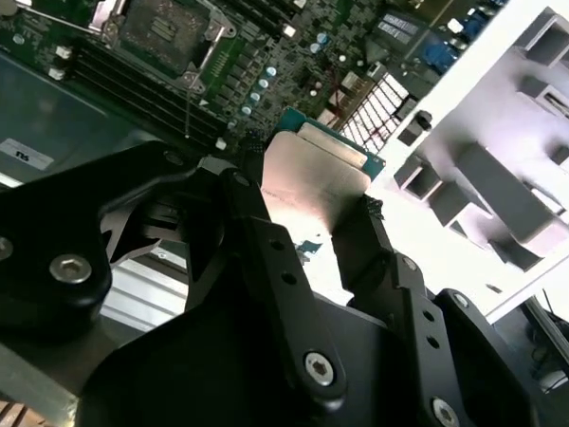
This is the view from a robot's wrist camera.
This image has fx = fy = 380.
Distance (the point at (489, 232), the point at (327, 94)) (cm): 26
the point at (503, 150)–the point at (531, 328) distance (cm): 183
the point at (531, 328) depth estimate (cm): 181
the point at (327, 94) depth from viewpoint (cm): 33
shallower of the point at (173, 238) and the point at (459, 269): point at (173, 238)
